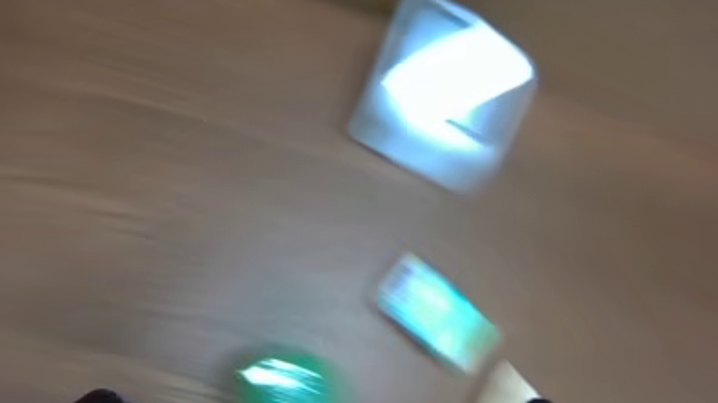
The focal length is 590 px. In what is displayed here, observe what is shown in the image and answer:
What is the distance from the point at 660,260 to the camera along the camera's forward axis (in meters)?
0.61

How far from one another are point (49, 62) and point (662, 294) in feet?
1.99

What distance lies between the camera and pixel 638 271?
0.60m

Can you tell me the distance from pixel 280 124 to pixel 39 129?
0.20m

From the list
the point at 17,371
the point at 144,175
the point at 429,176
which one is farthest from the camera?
the point at 429,176

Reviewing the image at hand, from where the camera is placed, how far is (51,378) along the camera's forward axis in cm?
41.4

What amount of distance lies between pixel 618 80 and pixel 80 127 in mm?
535

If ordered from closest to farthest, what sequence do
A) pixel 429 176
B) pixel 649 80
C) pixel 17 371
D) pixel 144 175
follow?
pixel 17 371
pixel 144 175
pixel 429 176
pixel 649 80

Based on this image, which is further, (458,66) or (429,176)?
(429,176)

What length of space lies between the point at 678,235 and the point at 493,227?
0.21 metres

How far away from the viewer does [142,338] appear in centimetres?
44.0

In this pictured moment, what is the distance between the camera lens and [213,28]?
0.53 m

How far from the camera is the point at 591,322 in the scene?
22.23 inches

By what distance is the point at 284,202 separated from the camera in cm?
50.4

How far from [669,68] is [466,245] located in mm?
283

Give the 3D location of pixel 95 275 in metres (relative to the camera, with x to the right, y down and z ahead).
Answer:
(-0.204, 0.057, 0.442)

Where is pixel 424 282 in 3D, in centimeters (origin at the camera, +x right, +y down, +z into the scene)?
(5.5, 7.0, 51.2)

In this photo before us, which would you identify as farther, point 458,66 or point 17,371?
point 458,66

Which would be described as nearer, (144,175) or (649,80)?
(144,175)

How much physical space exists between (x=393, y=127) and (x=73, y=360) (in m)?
0.32

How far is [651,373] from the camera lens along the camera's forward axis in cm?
57.0

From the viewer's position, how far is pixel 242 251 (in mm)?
482

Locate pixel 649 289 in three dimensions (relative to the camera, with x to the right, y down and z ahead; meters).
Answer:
(0.285, 0.087, 0.594)
